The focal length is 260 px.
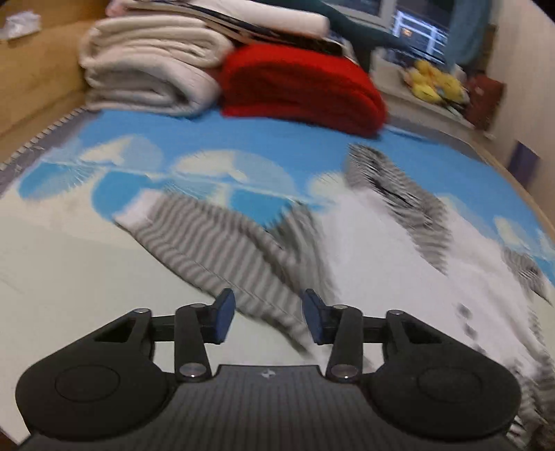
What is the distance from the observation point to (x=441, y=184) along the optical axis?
2.231 ft

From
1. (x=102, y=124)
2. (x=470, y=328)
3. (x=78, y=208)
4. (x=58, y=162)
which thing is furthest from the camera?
(x=102, y=124)

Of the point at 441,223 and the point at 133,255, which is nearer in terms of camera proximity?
the point at 133,255

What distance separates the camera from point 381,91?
1128 mm

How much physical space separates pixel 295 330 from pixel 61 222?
18.06 inches

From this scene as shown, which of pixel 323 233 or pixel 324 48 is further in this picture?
pixel 324 48

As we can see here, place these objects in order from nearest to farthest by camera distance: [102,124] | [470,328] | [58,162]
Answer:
[470,328] < [58,162] < [102,124]

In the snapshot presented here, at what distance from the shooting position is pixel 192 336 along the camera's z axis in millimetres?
77

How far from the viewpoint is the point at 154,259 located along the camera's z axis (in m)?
0.355

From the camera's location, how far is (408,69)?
54.49 inches

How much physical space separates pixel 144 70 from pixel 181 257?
0.711 metres

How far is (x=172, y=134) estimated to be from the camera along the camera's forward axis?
660 mm

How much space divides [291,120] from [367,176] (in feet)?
1.329

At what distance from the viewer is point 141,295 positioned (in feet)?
1.014

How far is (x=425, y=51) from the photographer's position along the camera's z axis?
1.418 m

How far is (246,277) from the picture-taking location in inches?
13.30

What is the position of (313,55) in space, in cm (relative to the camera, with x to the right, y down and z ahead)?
(13.7, -57.3, 69.0)

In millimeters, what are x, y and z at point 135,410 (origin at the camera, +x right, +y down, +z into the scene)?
(-30, 39, 41)

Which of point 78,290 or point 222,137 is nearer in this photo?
point 78,290

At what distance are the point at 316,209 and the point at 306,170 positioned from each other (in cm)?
14.7

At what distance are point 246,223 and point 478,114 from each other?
63.23 inches

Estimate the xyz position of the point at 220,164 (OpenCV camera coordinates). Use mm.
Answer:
(-116, -152, 566)

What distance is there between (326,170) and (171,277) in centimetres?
44.2
